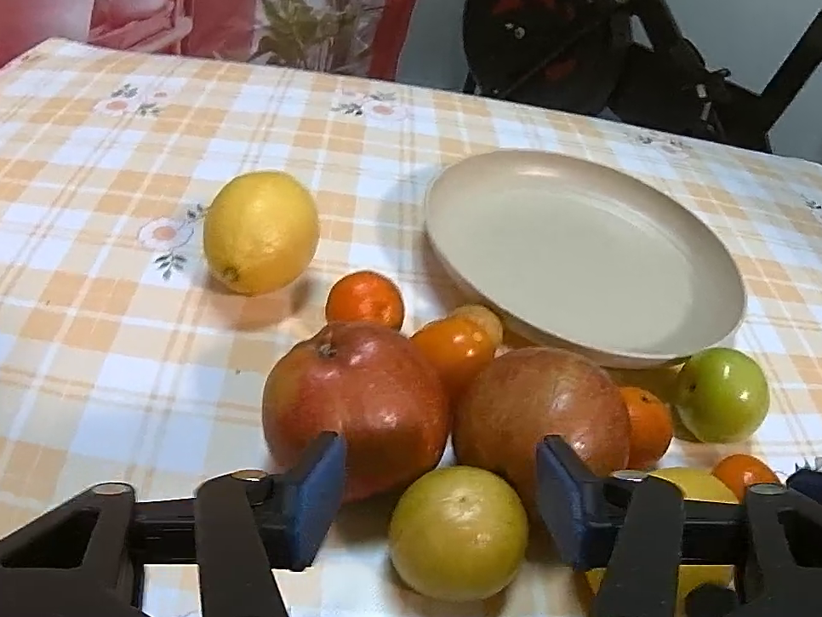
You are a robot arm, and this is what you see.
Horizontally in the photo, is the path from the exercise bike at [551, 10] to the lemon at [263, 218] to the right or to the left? left
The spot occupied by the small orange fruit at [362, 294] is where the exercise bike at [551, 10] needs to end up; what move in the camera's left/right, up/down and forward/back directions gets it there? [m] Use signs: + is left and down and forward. [0.302, 0.665, -1.086]
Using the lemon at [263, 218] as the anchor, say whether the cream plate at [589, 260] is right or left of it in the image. right
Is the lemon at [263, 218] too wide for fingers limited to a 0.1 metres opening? Nope.
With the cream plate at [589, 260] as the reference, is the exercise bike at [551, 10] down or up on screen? up
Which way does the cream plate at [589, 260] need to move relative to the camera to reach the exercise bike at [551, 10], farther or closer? farther
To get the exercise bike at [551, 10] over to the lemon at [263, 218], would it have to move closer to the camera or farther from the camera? closer
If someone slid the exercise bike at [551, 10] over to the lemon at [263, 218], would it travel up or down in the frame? down
